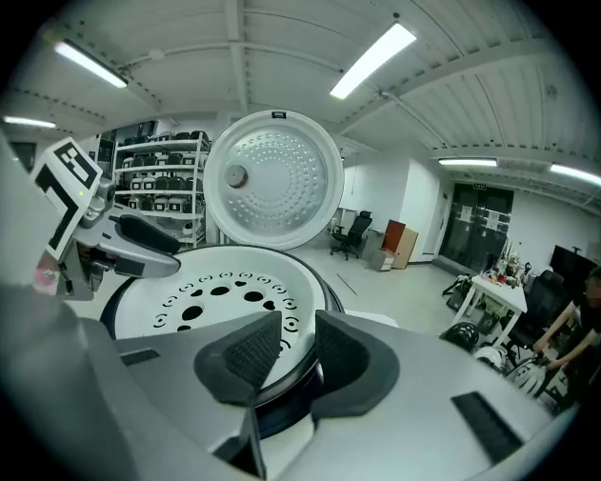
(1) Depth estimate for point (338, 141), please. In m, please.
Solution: 3.084 meters
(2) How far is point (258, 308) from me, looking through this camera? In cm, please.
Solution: 14.9 centimeters
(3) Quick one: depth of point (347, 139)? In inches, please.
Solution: 110.6 inches
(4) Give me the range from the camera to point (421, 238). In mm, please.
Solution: 2932 millimeters
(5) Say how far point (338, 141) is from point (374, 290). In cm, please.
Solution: 339.0 centimeters
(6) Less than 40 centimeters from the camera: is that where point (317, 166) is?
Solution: yes
